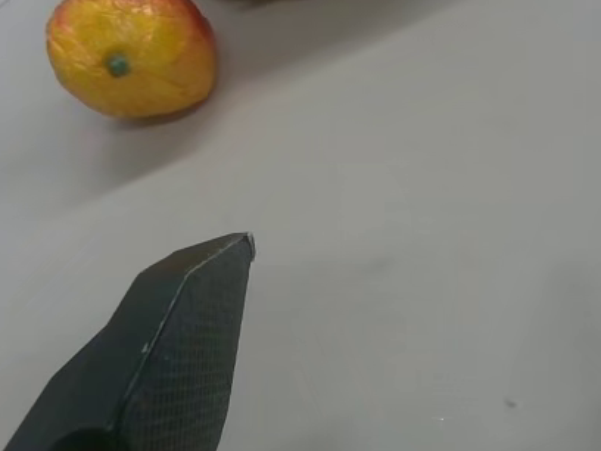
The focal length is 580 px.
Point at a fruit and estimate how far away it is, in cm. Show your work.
Location: (130, 43)
Edges: (49, 55), (213, 41)
Size in pixels = √((213 − 49)² + (55 − 41)²) = 165 px
True size ≈ 5.3 cm
Depth = focal length × true size / size in pixels = 580 × 5.3 / 165 = 18.6 cm
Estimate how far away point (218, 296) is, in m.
0.084
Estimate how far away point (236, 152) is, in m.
0.210
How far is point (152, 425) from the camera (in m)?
0.062
